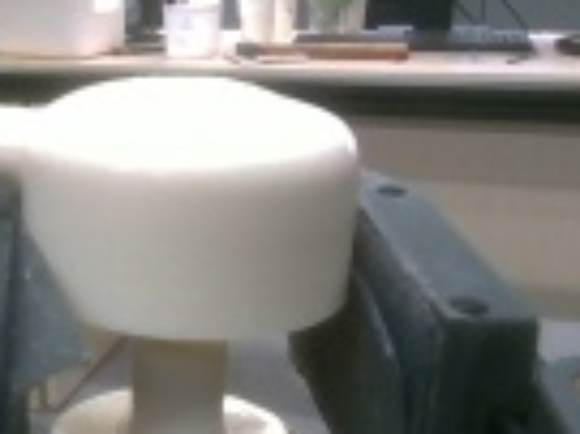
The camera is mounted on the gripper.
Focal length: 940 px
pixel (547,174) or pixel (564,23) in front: pixel (547,174)
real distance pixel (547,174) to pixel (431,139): 0.18 m
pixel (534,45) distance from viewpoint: 1.79 m
